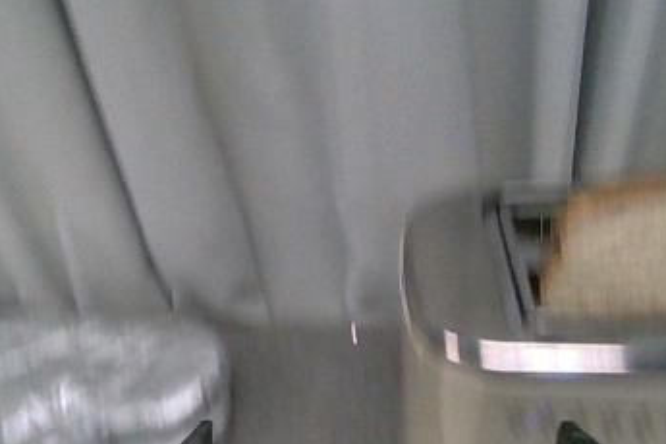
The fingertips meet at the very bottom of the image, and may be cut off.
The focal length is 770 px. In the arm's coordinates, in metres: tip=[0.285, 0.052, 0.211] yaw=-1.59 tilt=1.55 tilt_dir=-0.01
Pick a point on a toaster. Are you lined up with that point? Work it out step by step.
Toaster: at (653, 443)
Going straight down, the gripper lands: below the picture
Offset right in the picture ≈ 0.122 m
Offset up in the picture ≈ 0.173 m
Picture right, in the arm's axes = (cos(yaw), sin(yaw)) = (cos(-1.59), sin(-1.59)) = (-0.019, -1.000)
Picture up, in the arm's axes = (-sin(yaw), cos(yaw)) = (1.000, -0.019)
Move = offset right × picture right + offset up × picture up = 0.122 × (-0.019, -1.000) + 0.173 × (1.000, -0.019) = (0.171, -0.125) m
New position = tip + move = (0.285, 0.052) + (0.171, -0.125) = (0.456, -0.073) m
Distance to move = √(0.171² + (-0.125)²) = 0.212 m
Lined up (within 0.02 m)? 0.212 ≥ 0.02, so no
